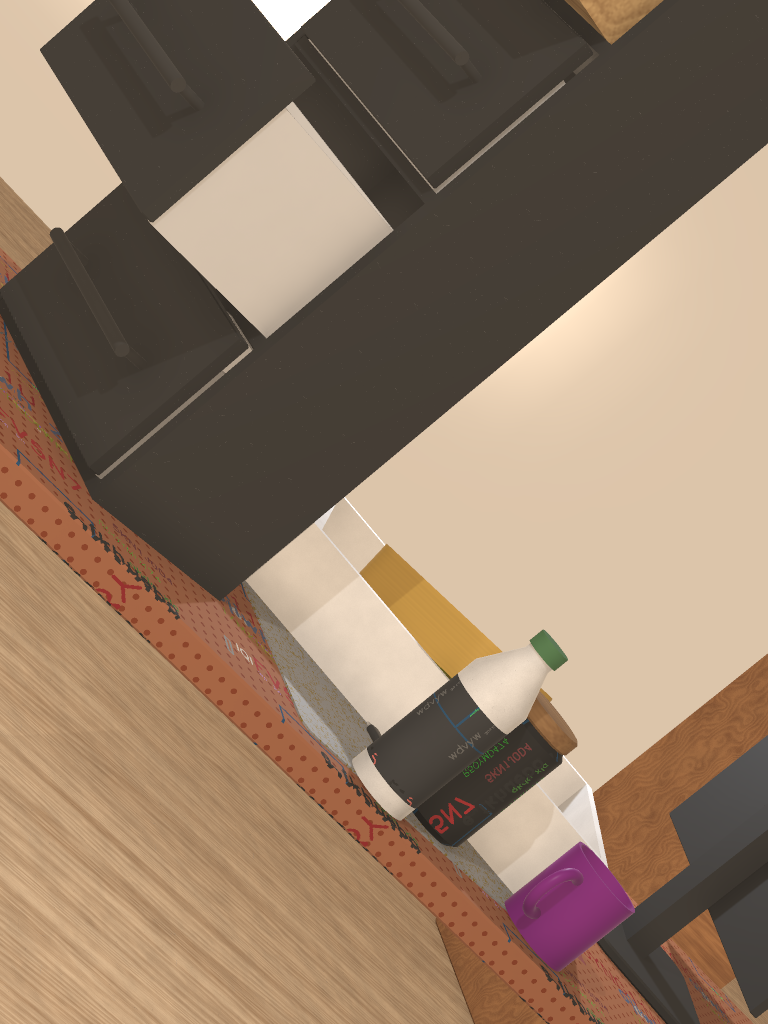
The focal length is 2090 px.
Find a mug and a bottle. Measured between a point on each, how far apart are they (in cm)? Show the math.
Mug: at (569, 907), depth ≈ 166.0 cm
Bottle: at (455, 725), depth ≈ 155.8 cm
Offset in the image plane ≈ 18.1 cm
Depth offset = 166.0 − 155.8 = 10.2 cm
Distance = √(offset in the image plane² + depth offset²) = √(18.1² + 10.2²) = 20.8 cm
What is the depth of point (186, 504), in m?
1.527
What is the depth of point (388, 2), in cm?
157.6
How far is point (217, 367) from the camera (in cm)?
148.1
